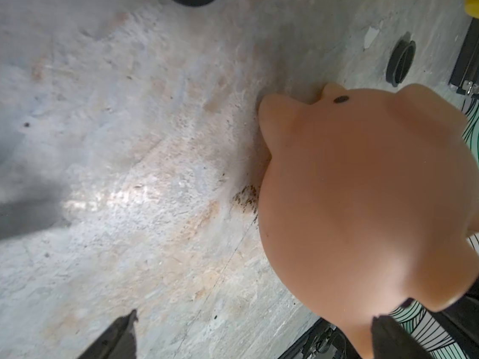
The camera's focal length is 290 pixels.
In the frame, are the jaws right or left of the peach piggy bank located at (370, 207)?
Left.
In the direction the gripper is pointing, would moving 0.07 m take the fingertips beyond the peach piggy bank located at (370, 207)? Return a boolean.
True
